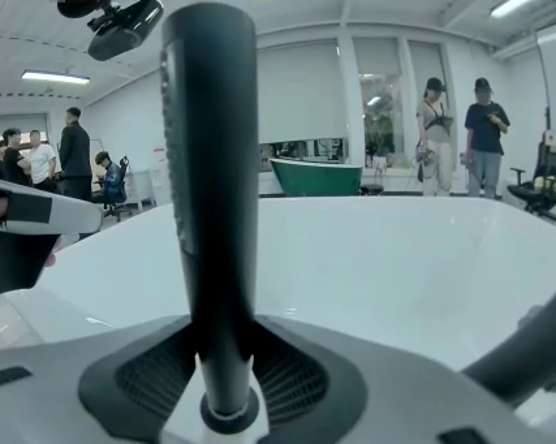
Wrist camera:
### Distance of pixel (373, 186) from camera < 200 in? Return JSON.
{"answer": true}

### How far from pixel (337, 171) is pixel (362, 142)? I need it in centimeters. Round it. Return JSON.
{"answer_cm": 94}

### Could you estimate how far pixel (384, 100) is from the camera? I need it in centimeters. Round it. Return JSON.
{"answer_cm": 272}

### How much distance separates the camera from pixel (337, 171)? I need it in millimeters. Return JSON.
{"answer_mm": 2434}

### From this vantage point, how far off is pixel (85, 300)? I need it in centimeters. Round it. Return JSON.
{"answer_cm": 21}

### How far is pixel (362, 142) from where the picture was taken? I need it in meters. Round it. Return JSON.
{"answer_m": 2.91}

